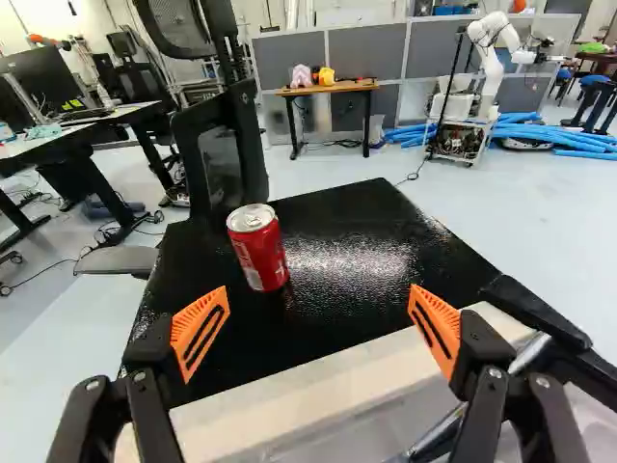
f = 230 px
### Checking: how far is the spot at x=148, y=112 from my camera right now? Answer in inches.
64.4 inches

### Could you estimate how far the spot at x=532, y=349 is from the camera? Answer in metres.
0.240 metres

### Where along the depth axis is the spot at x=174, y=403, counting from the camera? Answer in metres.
0.217 metres

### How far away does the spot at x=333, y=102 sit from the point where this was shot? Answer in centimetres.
279.6 centimetres

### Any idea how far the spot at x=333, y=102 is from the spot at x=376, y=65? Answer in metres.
0.597 metres

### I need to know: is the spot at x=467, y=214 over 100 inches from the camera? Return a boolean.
false

